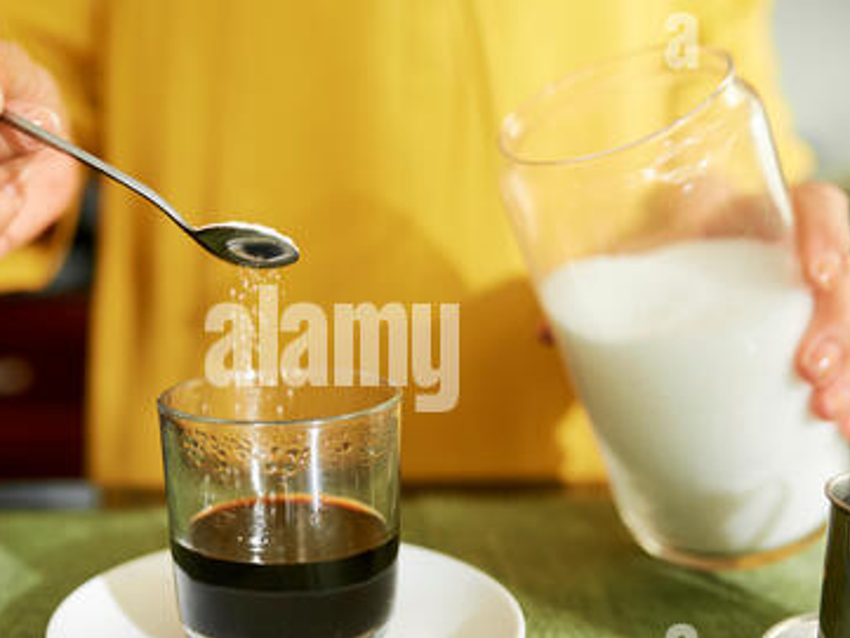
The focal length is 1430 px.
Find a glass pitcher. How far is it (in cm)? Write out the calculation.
Pixel: (676, 302)
Opposite edges: (606, 62), (752, 561)
Size in the image = sqrt((752 - 606)^2 + (561 - 62)^2) = 520 px
True size ≈ 16.9 cm
Depth = focal length * true size / size in the image = 1430 * 16.9 / 520 = 46.5 cm
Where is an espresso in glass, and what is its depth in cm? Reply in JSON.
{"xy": [283, 523], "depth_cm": 41.5}
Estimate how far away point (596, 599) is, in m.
0.48
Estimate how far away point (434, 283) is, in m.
0.69
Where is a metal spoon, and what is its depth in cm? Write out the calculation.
Pixel: (208, 236)
Opposite edges: (1, 116), (293, 262)
Size in the image = sqrt((293 - 1)^2 + (262 - 116)^2) = 326 px
True size ≈ 10.7 cm
Depth = focal length * true size / size in the image = 1430 * 10.7 / 326 = 46.9 cm
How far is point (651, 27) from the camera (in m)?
0.68
